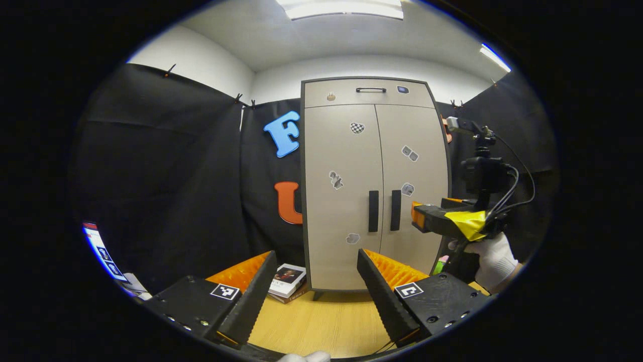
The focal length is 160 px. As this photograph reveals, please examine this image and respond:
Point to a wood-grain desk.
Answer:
(326, 322)

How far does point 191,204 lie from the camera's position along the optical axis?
590mm

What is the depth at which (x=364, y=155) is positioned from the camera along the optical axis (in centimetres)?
48.7

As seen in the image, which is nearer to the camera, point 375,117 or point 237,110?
point 375,117

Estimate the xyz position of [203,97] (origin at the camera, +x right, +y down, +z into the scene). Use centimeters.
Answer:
(-64.8, -53.8, 59.2)

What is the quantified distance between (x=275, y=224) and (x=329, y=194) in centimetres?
61.3

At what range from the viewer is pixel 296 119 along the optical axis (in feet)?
3.148

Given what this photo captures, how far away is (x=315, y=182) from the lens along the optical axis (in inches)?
19.93

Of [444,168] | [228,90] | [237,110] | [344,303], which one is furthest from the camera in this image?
[228,90]

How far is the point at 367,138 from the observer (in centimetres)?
48.4

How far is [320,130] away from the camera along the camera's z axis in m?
0.502

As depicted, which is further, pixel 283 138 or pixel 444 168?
pixel 283 138

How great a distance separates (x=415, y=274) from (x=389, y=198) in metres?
0.423

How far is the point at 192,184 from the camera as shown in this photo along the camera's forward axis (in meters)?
0.606

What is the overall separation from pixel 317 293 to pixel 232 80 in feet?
6.783

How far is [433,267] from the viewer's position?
43.4 centimetres

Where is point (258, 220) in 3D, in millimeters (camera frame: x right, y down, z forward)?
(-401, 280, 971)

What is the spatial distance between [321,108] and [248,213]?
84.8 centimetres
